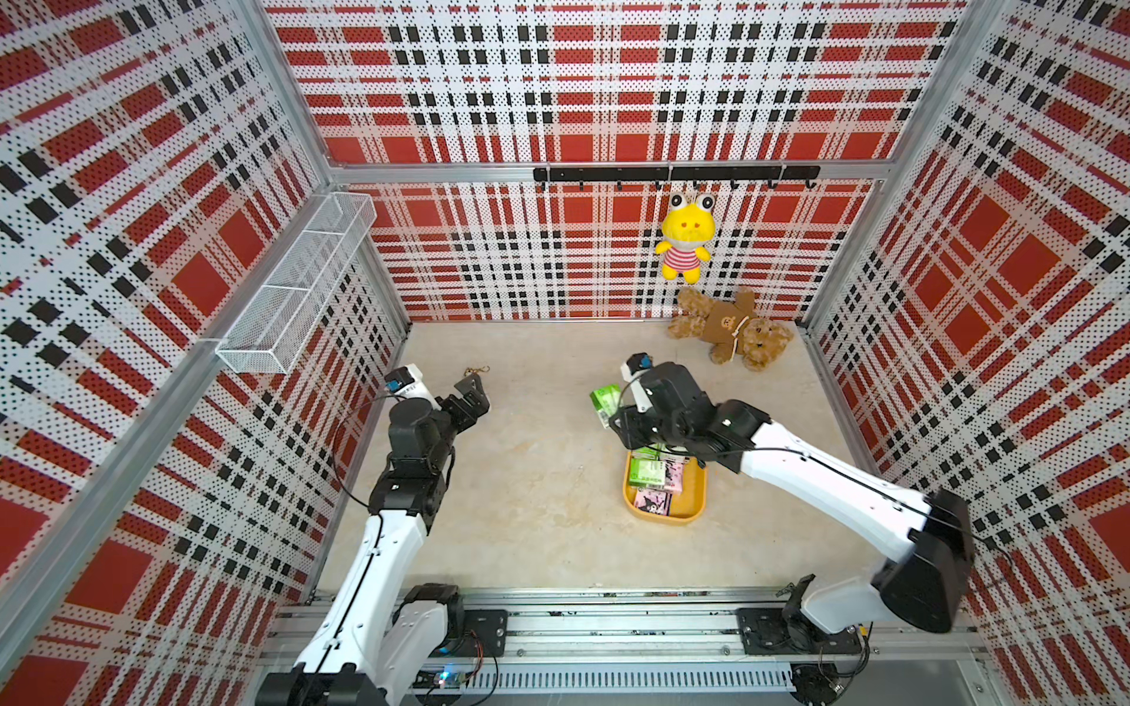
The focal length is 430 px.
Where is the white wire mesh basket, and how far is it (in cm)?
(268, 337), 69.6 cm
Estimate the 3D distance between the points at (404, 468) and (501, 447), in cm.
39.9
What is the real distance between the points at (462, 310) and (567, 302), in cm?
31.0
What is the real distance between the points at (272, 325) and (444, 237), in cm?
45.9
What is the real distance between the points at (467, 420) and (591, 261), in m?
0.603
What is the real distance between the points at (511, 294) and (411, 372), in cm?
58.2
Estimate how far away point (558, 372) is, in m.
1.120
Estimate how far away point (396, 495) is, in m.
0.561
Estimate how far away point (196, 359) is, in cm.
59.9
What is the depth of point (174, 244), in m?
0.591
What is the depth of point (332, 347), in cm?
95.2
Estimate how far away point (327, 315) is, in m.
0.935
